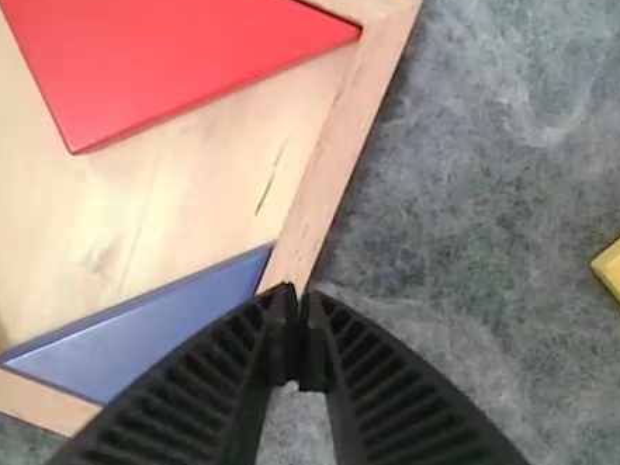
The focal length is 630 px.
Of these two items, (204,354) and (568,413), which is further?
(568,413)

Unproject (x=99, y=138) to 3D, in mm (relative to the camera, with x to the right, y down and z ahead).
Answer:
(-47, -21, 144)

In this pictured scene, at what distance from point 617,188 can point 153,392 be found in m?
0.115

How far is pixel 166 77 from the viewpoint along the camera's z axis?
141mm

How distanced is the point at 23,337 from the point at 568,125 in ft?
0.460

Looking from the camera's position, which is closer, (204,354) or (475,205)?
(204,354)

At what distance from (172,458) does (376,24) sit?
0.321ft

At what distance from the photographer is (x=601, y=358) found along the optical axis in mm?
154

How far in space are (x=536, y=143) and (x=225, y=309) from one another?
84mm

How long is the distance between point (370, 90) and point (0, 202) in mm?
91

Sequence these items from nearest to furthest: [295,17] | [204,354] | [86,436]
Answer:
[86,436] < [204,354] < [295,17]

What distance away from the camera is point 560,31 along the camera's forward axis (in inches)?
5.69

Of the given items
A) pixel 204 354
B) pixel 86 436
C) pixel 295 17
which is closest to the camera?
pixel 86 436

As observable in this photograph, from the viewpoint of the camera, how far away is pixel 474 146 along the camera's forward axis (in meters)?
0.149

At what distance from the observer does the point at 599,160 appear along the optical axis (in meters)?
0.148

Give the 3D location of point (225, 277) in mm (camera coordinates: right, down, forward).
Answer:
(-20, 11, 151)

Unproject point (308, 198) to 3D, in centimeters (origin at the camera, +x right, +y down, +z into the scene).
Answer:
(0.0, -0.8, 14.6)

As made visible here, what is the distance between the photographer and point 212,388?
0.328ft

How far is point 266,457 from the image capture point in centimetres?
16.1

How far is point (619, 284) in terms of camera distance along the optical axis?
0.145 m

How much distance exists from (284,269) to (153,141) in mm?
43

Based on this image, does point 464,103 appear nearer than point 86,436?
No

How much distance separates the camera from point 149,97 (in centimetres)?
14.2
